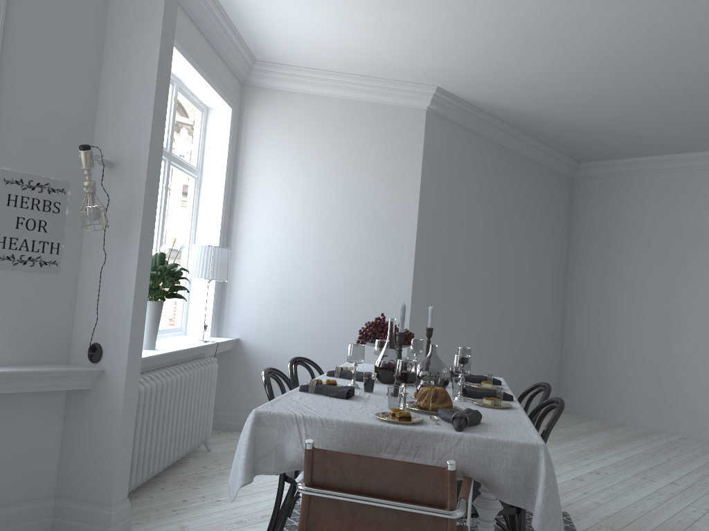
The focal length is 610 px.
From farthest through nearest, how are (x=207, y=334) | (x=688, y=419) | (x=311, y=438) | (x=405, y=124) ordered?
(x=688, y=419)
(x=405, y=124)
(x=207, y=334)
(x=311, y=438)

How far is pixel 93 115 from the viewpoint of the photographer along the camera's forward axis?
3124mm

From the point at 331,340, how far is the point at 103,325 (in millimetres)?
2877

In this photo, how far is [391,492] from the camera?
1855 mm

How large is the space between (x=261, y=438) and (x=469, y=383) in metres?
1.65

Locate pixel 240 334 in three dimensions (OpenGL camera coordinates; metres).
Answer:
(-1.03, -0.62, -5.57)

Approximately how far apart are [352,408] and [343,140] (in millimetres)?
3772

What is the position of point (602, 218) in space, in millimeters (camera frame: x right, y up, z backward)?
(3260, 625, -8087)

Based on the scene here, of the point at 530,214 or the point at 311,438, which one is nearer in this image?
the point at 311,438

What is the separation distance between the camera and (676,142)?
22.8ft

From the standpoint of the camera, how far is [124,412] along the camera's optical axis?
3.01 metres

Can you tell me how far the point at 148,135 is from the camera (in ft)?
10.0

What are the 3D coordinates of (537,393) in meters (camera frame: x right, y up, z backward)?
(1.02, -0.71, -3.43)

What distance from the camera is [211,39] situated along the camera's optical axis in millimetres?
4729

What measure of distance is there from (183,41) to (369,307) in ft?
9.21

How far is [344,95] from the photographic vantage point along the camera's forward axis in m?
5.78

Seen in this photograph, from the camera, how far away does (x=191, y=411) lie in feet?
14.1

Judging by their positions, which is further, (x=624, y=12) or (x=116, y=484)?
(x=624, y=12)

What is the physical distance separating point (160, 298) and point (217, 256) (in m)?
0.87

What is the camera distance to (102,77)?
3.14 metres

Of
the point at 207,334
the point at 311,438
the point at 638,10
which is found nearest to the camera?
the point at 311,438

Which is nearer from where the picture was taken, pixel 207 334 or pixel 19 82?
pixel 19 82

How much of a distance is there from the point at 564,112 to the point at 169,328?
4.38 metres
